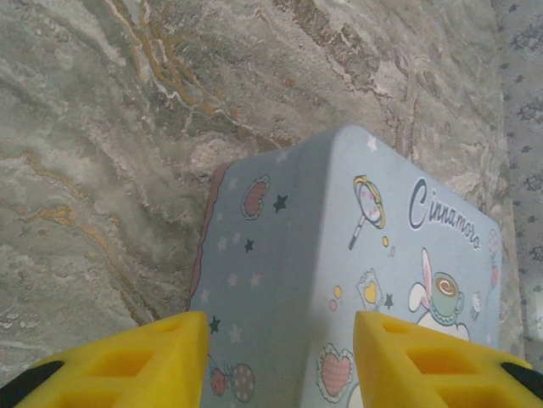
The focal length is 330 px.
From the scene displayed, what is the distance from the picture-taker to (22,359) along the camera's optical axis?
0.109m

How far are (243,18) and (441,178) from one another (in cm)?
25.8

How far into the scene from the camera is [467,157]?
1.289ft

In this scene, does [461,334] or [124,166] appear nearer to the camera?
[124,166]

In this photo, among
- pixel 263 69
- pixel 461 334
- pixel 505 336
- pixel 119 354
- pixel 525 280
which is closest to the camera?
pixel 119 354

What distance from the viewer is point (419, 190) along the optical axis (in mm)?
139

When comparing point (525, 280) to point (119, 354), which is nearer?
point (119, 354)

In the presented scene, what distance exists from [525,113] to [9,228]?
2.227ft

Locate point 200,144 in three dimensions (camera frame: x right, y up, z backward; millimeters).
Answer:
(-35, 28, -157)

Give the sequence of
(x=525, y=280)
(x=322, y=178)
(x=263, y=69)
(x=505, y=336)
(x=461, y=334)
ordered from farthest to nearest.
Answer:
1. (x=525, y=280)
2. (x=505, y=336)
3. (x=263, y=69)
4. (x=461, y=334)
5. (x=322, y=178)

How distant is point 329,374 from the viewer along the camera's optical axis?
0.320ft

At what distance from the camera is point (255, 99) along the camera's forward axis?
18.1 centimetres

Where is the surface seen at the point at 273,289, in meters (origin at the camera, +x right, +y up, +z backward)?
(-0.001, -0.027, -0.106)

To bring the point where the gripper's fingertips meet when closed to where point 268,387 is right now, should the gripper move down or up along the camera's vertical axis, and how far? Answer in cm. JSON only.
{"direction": "down", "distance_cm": 1.8}

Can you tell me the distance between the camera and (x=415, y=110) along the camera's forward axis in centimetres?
30.8

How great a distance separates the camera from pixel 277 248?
0.111 metres

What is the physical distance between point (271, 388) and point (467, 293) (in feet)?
0.405

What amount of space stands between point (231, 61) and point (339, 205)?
0.355ft

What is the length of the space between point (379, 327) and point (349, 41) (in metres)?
0.224

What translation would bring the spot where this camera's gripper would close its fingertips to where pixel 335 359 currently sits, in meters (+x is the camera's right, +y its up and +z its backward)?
(0.017, -0.011, -0.007)

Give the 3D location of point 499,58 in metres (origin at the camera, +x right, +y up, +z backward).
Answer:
(0.382, 0.249, -0.562)

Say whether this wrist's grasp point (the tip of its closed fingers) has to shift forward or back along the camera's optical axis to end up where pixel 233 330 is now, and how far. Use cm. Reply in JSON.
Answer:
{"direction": "forward", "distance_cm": 2.2}

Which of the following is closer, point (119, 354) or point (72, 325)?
point (119, 354)

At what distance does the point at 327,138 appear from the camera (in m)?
0.109

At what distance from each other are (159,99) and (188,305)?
9.1 cm

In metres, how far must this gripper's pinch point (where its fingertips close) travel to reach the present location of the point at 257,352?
0.017

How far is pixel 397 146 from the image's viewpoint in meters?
0.281
